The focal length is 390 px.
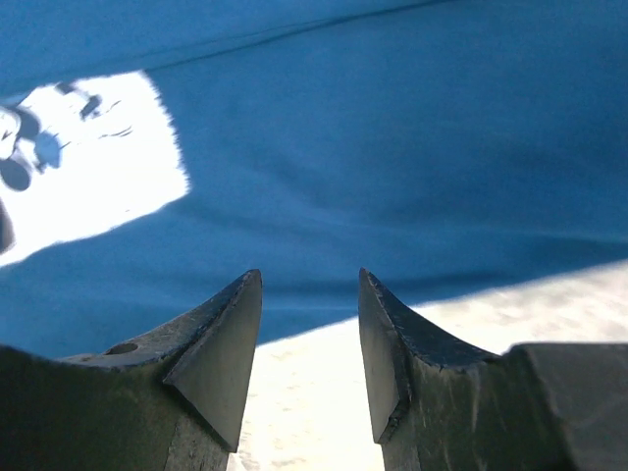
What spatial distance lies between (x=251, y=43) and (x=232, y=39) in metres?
0.011

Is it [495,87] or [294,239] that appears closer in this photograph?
[495,87]

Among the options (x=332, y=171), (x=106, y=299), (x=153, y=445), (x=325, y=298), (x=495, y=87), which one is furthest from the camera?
(x=106, y=299)

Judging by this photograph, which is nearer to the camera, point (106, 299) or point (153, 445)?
point (153, 445)

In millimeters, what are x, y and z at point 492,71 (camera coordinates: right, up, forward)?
(82, 78, 185)

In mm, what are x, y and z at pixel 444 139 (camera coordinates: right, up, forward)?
(63, 48, 198)

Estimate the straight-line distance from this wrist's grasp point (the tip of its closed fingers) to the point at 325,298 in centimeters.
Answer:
9.2

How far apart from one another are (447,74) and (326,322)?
15.7 cm

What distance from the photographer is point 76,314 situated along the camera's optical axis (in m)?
0.278

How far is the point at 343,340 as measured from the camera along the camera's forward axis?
24.7 cm

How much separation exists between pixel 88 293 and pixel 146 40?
0.174 m

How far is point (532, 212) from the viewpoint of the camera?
19.9 centimetres

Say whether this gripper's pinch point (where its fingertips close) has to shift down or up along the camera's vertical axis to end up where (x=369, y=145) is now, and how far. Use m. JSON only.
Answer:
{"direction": "up", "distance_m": 0.065}

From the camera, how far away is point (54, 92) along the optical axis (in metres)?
0.228

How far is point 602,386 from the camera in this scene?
0.031 m

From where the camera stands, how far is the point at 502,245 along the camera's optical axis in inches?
8.16

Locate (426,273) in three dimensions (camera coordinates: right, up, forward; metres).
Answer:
(0.060, -0.023, 0.221)

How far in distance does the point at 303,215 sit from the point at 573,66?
152 mm

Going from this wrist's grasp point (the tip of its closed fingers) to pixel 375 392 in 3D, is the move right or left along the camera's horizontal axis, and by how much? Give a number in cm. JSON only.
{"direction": "right", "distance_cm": 1.9}

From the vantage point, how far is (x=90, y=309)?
27.3 centimetres

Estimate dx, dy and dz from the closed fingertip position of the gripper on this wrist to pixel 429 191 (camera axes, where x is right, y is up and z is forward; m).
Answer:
(0.063, 0.041, 0.058)

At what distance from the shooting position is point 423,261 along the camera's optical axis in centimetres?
21.9

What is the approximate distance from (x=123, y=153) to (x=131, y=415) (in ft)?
0.702

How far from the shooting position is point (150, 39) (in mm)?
210

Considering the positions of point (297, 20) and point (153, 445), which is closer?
point (153, 445)

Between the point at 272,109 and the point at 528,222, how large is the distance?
5.87 inches

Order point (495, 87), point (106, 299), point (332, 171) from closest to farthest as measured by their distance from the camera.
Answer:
1. point (495, 87)
2. point (332, 171)
3. point (106, 299)
